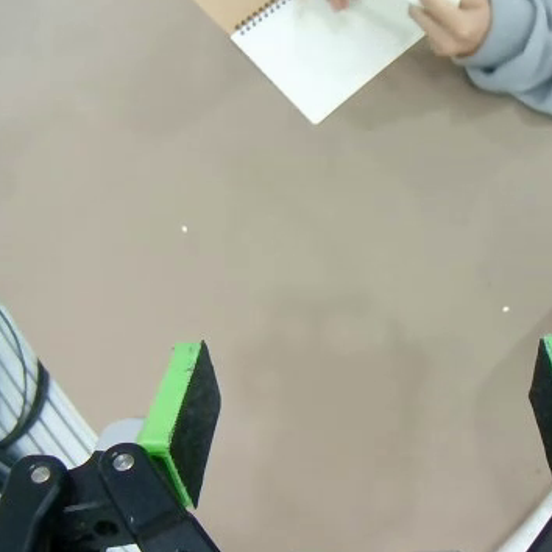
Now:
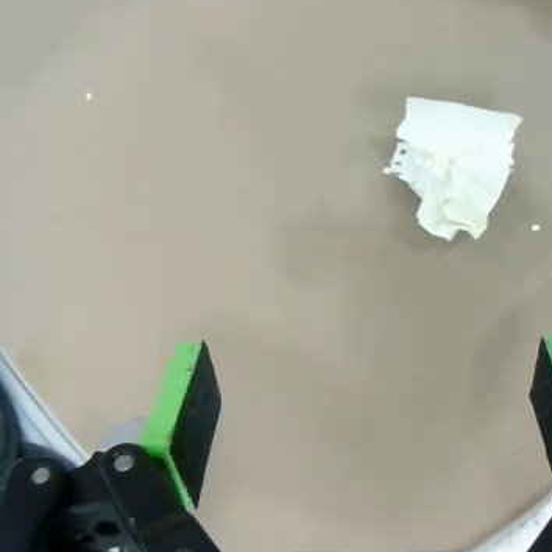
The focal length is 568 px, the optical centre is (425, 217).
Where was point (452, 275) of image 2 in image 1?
[455, 345]
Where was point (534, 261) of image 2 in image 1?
[507, 332]
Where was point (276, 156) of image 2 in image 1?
[331, 272]
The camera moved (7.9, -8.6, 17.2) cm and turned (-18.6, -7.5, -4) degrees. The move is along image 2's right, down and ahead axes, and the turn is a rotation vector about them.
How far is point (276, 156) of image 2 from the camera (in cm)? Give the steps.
Same point in image 1: (331, 272)
Lens distortion: small
Without the rotation = (331, 272) rotated by (18.6, 7.5, 4) degrees = (408, 81)
Parallax in x = 408 − 276 = 132 px
Pixels from centre = 408 − 425 = -17 px
Depth = (focal length × move right − pixels from centre × move ahead) / parallax = (568 × 7.9 − (-17) × 17.2) / 132 = (4487.2 − (-292.4)) / 132 = 4779.6 / 132 = 36.2 cm
